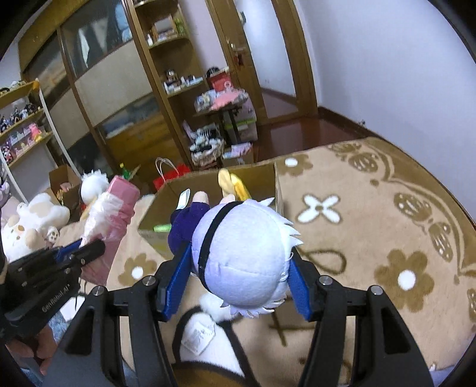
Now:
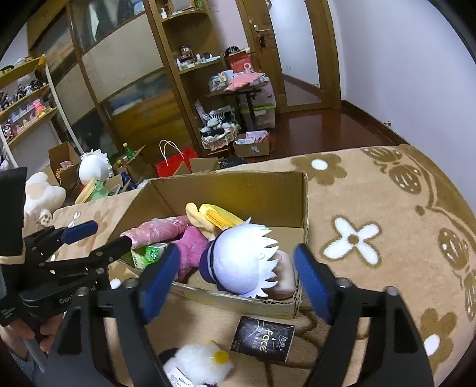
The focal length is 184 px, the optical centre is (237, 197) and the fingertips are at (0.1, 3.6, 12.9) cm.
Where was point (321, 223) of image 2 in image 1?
[294, 200]
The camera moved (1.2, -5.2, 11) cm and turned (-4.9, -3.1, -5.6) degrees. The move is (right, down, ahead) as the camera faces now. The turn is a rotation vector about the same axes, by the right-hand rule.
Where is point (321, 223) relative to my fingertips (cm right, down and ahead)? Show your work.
Match in image 1: (294, 200)
Lens distortion: small
Without the rotation = (294, 200) rotated by (4.9, 3.1, 5.6) degrees = (305, 190)
Shift in y = 190 − 223 = -33 px
Pixels from centre = 190 − 197 = -7 px
Depth = (focal length × move down − pixels from centre × move ahead) / shift = (184 × (-5.2) − (-7) × 11) / (-33) = (-956.8 − (-77)) / (-33) = -879.8 / (-33) = 26.7 cm
Right of the camera ≈ 13.2 cm
Down from the camera ≈ 4.0 cm
From the fingertips = (right, down, depth) − fingertips = (13.2, 4.0, 26.7) − (0.1, 3.6, 12.9) = (13.1, 0.4, 13.8) cm
Between the fingers? no
